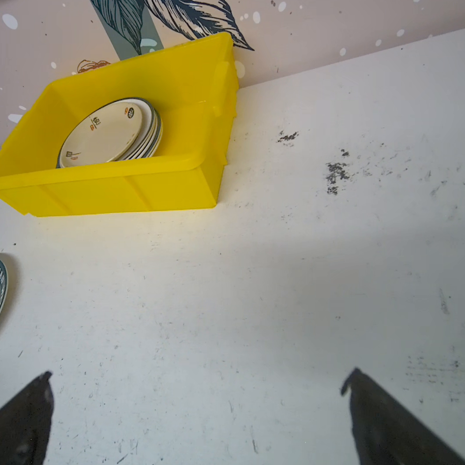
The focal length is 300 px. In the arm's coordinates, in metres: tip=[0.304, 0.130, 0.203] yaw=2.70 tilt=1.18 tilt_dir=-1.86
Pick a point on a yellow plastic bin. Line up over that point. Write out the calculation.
Yellow plastic bin: pixel (110, 193)
Spot straight below the gripper: (284, 440)
Offset right in the image ~ -0.177 m
Offset up in the image ~ 0.258 m
Image right, in the arm's axes = (cos(yaw), sin(yaw)) = (cos(2.70), sin(2.70)) = (-0.904, 0.427)
Image up, in the arm's axes = (-sin(yaw), cos(yaw)) = (-0.427, -0.904)
Move = offset right * image right + offset up * image up = -0.177 * (-0.904, 0.427) + 0.258 * (-0.427, -0.904) = (0.050, -0.309) m
New position = tip + move = (0.304, 0.130) + (0.050, -0.309) = (0.354, -0.179) m
Length of the move = sqrt(0.050**2 + (-0.309)**2) = 0.313 m
Lined up before the move (within 0.02 m)? 0.313 >= 0.02, so no
